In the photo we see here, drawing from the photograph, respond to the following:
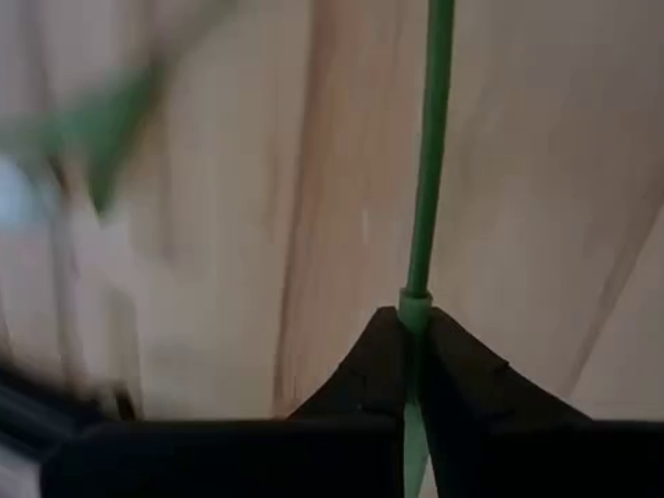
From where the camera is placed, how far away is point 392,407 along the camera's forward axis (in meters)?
0.060

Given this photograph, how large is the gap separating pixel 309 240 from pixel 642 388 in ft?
0.493

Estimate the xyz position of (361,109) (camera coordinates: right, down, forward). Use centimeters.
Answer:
(1.2, -5.3, 17.1)

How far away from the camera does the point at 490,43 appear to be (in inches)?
5.71

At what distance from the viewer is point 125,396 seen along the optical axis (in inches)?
11.86

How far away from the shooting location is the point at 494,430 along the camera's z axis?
0.180 feet

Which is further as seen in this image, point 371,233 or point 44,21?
point 44,21

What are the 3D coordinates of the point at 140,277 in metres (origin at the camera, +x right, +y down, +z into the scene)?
(-0.104, 0.016, 0.254)

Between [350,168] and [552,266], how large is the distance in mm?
88

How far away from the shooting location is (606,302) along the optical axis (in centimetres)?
15.9

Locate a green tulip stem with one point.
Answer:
[432, 165]

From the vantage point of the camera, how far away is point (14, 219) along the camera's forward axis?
27.7cm

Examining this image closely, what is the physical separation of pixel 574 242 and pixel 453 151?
0.184ft

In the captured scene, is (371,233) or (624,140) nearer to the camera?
(624,140)

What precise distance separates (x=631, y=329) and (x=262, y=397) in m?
0.186

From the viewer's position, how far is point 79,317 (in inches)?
11.36

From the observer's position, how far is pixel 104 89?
8.50 inches

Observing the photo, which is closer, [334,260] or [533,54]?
[533,54]
